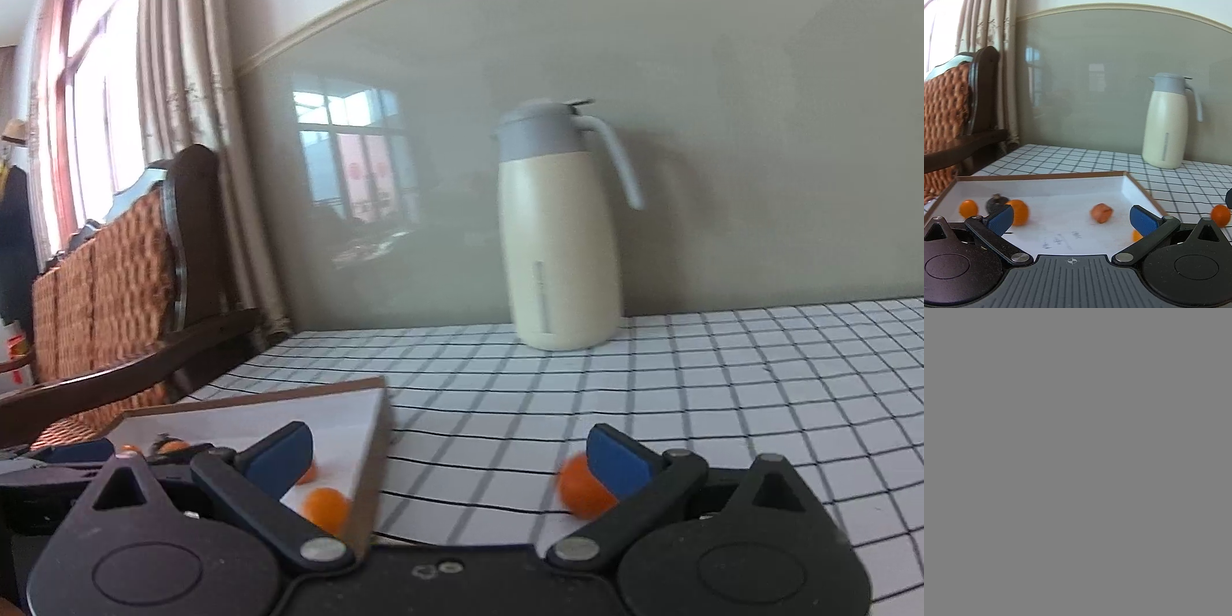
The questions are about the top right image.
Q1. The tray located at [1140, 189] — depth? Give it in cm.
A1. 27.9

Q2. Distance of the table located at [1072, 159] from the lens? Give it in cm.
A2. 53.1

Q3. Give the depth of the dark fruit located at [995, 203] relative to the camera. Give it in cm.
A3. 24.6

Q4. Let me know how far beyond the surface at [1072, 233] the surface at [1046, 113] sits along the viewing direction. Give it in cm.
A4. 42.8

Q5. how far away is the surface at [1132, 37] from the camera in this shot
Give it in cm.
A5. 50.4

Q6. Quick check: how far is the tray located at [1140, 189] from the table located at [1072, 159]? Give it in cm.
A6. 28.2

